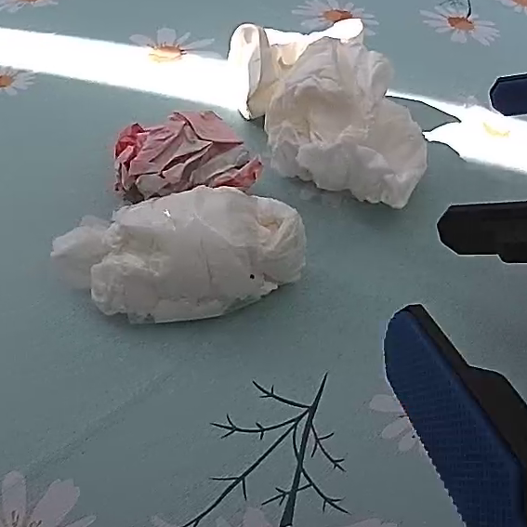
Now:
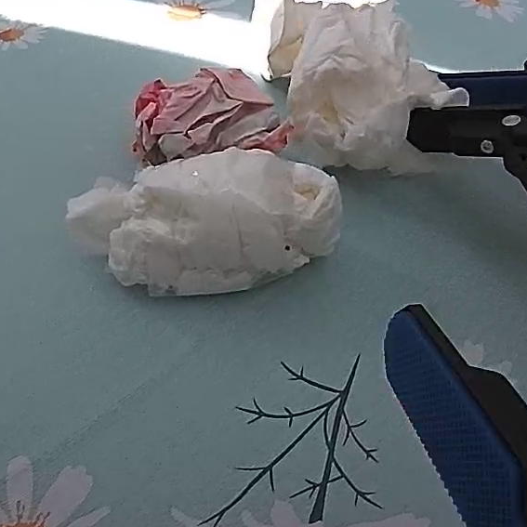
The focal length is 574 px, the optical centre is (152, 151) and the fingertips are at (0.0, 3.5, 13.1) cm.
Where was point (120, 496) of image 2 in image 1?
[105, 505]
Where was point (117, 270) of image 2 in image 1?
[99, 301]
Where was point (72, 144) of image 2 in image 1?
[57, 186]
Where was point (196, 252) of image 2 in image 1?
[170, 283]
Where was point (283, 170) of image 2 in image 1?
[247, 206]
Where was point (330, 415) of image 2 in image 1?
[299, 429]
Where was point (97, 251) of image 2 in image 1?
[80, 284]
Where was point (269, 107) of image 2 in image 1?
[238, 145]
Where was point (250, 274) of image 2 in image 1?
[221, 302]
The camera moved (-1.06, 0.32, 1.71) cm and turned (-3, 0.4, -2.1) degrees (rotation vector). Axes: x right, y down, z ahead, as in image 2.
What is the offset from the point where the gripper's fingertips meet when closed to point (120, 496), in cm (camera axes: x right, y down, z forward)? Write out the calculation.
Match in image 1: (105, 505)
Lens distortion: too large to triangulate
Depth by eye: about 13.9 cm
Right of the camera: about -0.9 cm
Down from the camera: about 9.6 cm
From the fingertips = (right, down, depth) - fingertips = (-0.9, 9.6, 13.9) - (0.0, 3.5, 13.1) = (-0.9, 6.1, 0.8) cm
Is that point where the fingertips would close? no
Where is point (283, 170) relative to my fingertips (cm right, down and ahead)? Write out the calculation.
Match in image 1: (247, 206)
Lens distortion: small
Without the rotation = (247, 206) rotated by (3, -0.4, 2.1) degrees = (241, 179)
Disparity in x = 241 - 283 = -42 px
Pixels from centre = 241 - 152 = 89 px
Depth = (focal length * move right - pixels from centre * move ahead) / disparity = (574 * (-1.06) - 89 * 1.71) / (-42) = (-608.44 - 152.19) / (-42) = -760.63 / (-42) = 18.1 cm
Right of the camera = (x - centre x) * depth / focal length = (283 - 152) * 18.1 / 574 = 4.1 cm
Down from the camera = (y - centre y) * depth / focal length = (170 - 151) * 18.1 / 574 = 0.6 cm
From the fingertips = (right, down, depth) - fingertips = (4.1, 0.6, 18.1) - (0.0, 3.5, 13.1) = (4.1, -2.9, 5.0) cm
Is that point where the fingertips would close? no
